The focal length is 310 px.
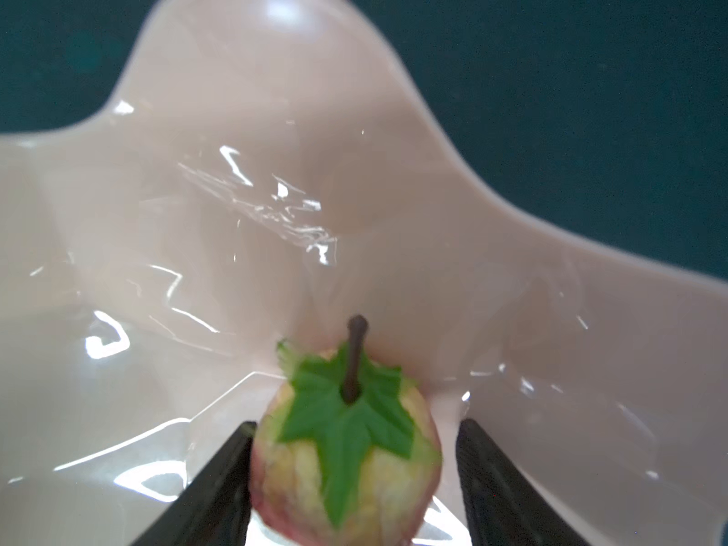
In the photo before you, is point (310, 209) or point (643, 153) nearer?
point (310, 209)

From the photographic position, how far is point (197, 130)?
0.08m

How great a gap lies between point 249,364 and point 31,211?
78 millimetres

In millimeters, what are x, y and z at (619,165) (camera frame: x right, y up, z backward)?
(89, 35, -110)

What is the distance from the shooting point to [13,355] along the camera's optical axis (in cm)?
9.4

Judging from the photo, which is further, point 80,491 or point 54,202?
point 80,491

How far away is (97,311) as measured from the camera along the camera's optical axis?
0.10 metres

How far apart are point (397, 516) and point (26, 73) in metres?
0.17

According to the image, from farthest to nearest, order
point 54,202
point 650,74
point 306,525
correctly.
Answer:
point 650,74 > point 54,202 > point 306,525

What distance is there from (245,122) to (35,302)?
87 mm

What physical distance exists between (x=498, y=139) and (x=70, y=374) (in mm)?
164

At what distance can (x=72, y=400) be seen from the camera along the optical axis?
103 mm

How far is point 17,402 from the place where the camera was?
0.321 feet

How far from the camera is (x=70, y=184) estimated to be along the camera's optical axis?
86 millimetres

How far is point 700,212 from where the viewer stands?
0.365 feet

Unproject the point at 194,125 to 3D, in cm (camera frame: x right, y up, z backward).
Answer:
(-4.4, 3.6, -7.7)

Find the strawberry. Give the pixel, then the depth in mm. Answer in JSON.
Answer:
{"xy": [345, 472], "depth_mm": 68}

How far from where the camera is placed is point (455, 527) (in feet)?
0.37
